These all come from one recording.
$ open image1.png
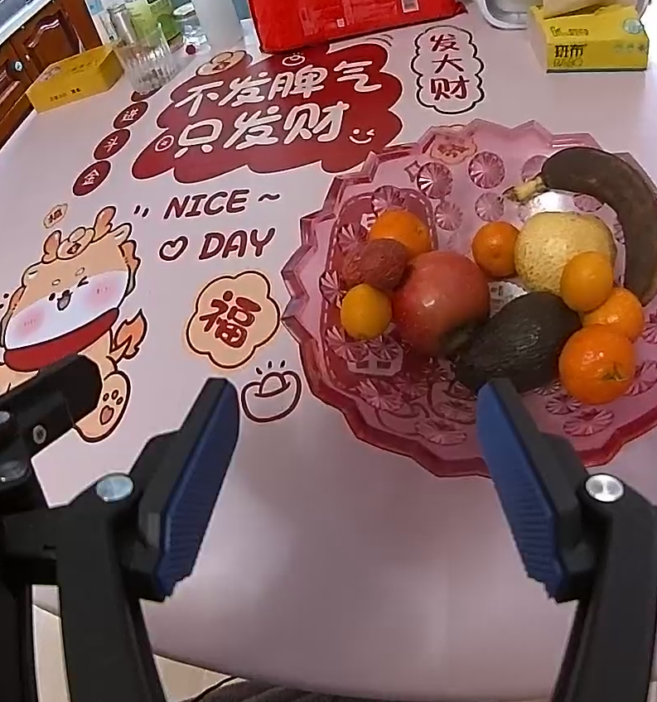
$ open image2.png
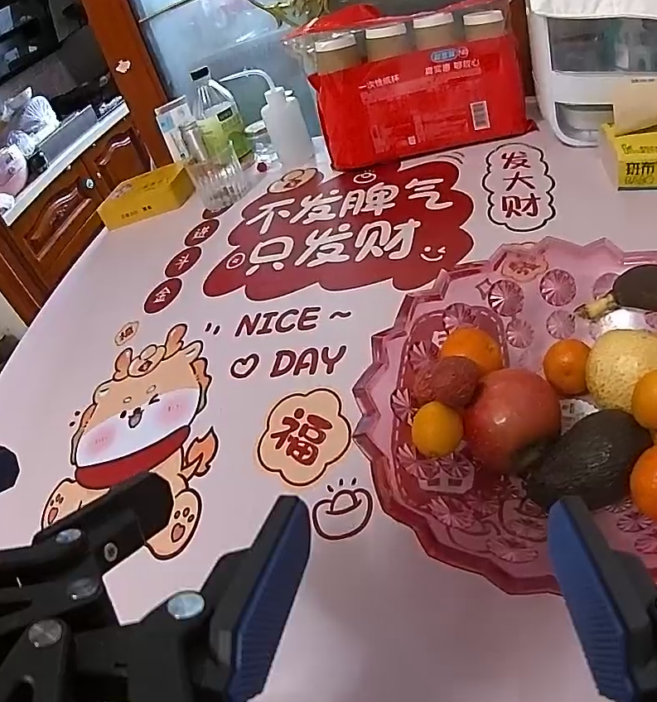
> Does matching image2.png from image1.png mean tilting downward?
no
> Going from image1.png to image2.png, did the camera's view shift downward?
no
